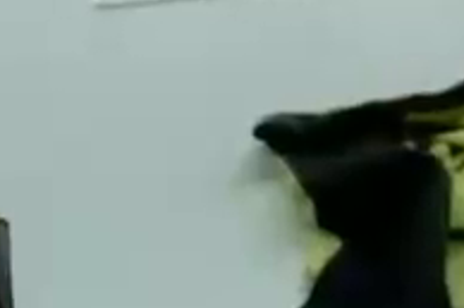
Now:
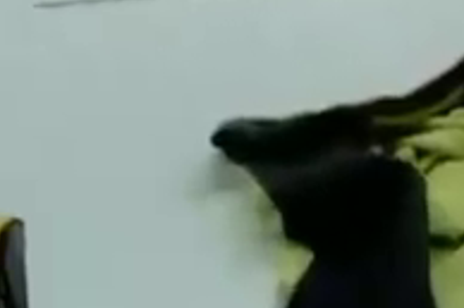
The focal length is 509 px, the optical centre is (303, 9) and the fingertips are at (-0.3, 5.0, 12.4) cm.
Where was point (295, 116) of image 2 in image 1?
[332, 111]
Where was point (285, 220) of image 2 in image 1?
[317, 210]
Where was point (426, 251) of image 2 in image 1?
[444, 245]
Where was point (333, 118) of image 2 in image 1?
[367, 113]
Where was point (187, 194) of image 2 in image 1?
[227, 184]
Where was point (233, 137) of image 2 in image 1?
[275, 130]
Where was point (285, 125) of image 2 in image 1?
[323, 119]
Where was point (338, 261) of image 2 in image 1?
[367, 250]
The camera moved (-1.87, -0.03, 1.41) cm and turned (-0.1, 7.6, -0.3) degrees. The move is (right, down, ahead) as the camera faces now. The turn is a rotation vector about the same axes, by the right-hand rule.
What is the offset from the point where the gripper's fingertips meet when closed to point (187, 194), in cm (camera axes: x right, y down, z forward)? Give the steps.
Match in image 1: (227, 184)
Lens distortion: too large to triangulate
Estimated depth: about 28.0 cm
Right of the camera: about -6.8 cm
Down from the camera: about 10.9 cm
Offset = (right, down, depth) - fingertips = (-6.8, 10.9, 28.0) - (-0.3, 5.0, 12.4) = (-6.5, 5.9, 15.6) cm
Between the fingers? no
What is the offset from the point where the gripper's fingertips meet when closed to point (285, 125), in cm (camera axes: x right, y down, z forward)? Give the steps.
Match in image 1: (323, 119)
Lens distortion: small
With the camera's turn undone = (323, 119) rotated by (0.1, -7.6, 0.3) degrees = (255, 118)
Shift in x = 255 - 285 = -30 px
Pixels from centre = 255 - 303 = -48 px
Depth = (focal length * move right - pixels from centre * move ahead) / shift = (509 * (-1.87) - (-48) * 1.41) / (-30) = (-951.83 - (-67.68)) / (-30) = -884.15 / (-30) = 29.5 cm
Right of the camera = (x - centre x) * depth / focal length = (285 - 303) * 29.5 / 509 = -1.0 cm
Down from the camera = (y - centre y) * depth / focal length = (125 - 9) * 29.5 / 509 = 6.7 cm
Offset = (right, down, depth) - fingertips = (-1.0, 6.7, 29.5) - (-0.3, 5.0, 12.4) = (-0.7, 1.7, 17.1) cm
Between the fingers? no
